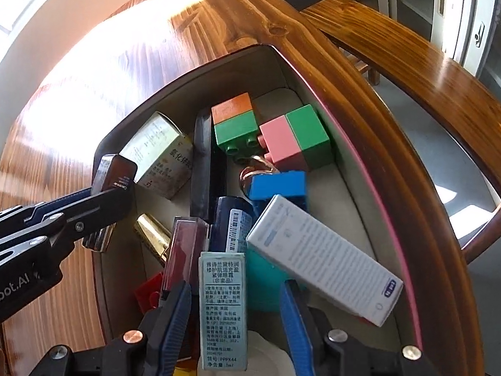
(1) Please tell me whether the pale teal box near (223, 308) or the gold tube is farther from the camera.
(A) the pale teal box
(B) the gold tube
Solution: (B)
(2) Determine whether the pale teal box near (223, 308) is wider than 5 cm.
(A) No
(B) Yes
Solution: (A)
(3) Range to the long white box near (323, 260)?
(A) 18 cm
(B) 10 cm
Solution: (B)
